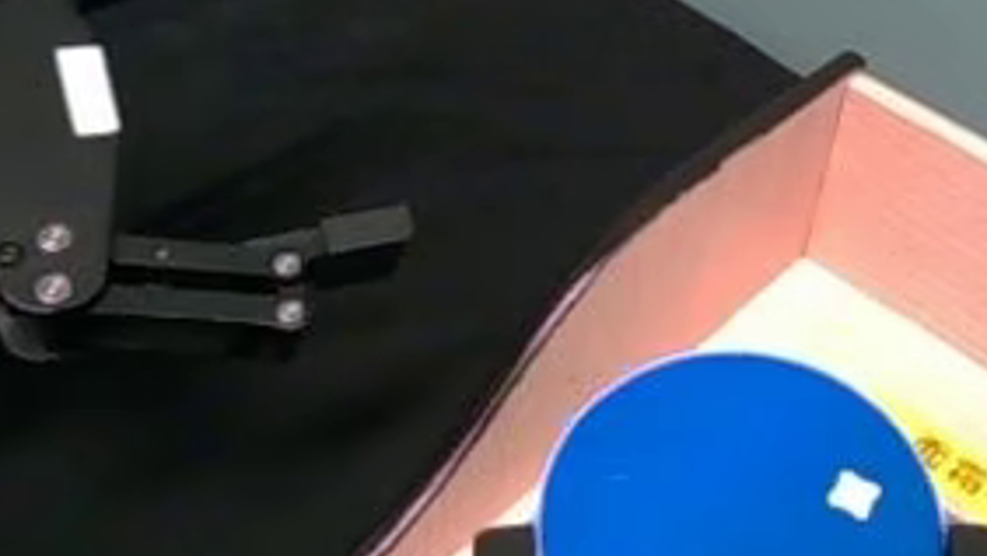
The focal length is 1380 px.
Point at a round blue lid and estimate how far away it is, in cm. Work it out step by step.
Pixel: (736, 515)
Edges: (537, 542), (939, 542)
Apparent size = 939 - 537 = 402 px
Physical size ≈ 4.5 cm
Distance = focal length · physical size / apparent size = 1380 · 4.5 / 402 = 15.4 cm
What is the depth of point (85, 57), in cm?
26.9
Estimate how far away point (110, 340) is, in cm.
25.6
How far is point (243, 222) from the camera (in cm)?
43.6
